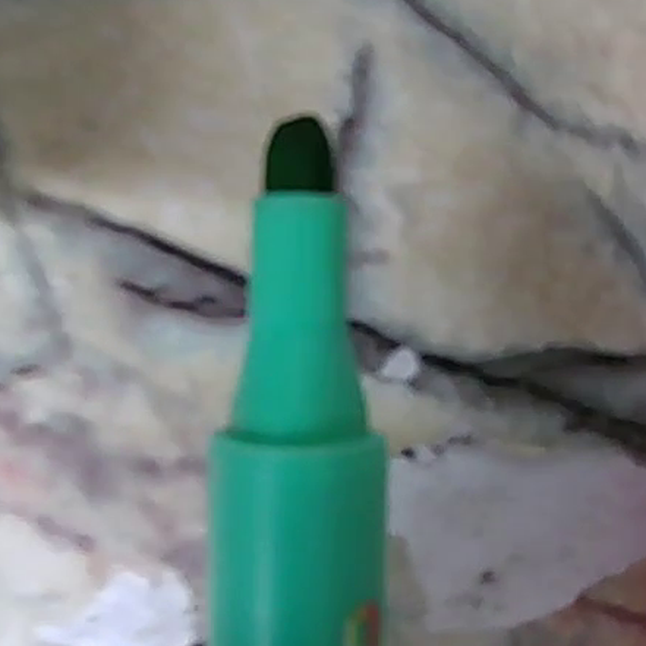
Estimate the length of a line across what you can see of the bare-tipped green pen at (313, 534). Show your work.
Real span ~ 1.4 cm
Opposite edges: (209, 533), (385, 535)
Apparent span = sqrt((385 - 209)**2 + (535 - 533)**2) = 176 px
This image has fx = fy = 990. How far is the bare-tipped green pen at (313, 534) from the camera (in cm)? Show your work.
Depth = focal length * real span / apparent span = 990 * 1.4 / 176 = 7.9 cm
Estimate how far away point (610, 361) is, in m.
0.11
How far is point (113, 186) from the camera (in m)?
0.13
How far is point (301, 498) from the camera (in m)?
0.07
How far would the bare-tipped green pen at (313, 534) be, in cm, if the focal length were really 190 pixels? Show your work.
Depth = focal length * real span / apparent span = 190 * 1.4 / 176 = 1.5 cm
